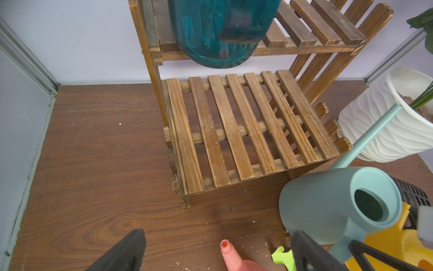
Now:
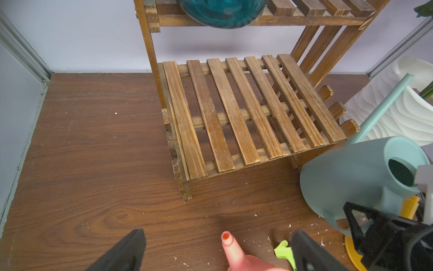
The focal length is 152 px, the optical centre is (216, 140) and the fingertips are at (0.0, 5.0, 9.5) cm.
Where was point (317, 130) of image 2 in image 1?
[311, 147]
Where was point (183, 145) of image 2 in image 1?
[183, 161]
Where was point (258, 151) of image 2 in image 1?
[253, 166]
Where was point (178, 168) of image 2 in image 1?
[177, 184]
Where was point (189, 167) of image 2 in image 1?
[187, 182]
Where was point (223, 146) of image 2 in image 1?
[220, 161]
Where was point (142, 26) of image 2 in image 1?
[147, 61]
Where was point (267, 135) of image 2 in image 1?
[263, 151]
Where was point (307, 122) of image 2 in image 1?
[302, 138]
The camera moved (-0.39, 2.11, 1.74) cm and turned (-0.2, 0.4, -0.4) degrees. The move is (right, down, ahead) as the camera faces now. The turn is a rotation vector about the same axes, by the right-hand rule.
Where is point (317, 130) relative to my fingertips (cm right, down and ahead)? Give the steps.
In image 1: (311, 147)
Lens distortion: small, but non-square pixels can throw off triangulation
Estimated depth ≈ 24.8 cm
Right of the camera = (x − centre x) × depth / focal length = (317 − 216) × 24.8 / 152 = 16.5 cm
Down from the camera = (y − centre y) × depth / focal length = (130 − 140) × 24.8 / 152 = -1.6 cm
From the fingertips = (right, down, depth) − fingertips = (16.5, -1.6, 24.8) − (0.0, 5.0, 9.5) = (16.5, -6.6, 15.3) cm
Between the fingers? no
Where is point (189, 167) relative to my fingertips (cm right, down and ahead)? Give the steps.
In image 1: (187, 182)
Lens distortion: small, but non-square pixels can throw off triangulation
Estimated depth ≈ 19.9 cm
Right of the camera ≈ -3.5 cm
Down from the camera ≈ 3.3 cm
From the fingertips = (right, down, depth) − fingertips = (-3.5, 3.3, 19.9) − (0.0, 5.0, 9.5) = (-3.5, -1.7, 10.4) cm
Between the fingers? no
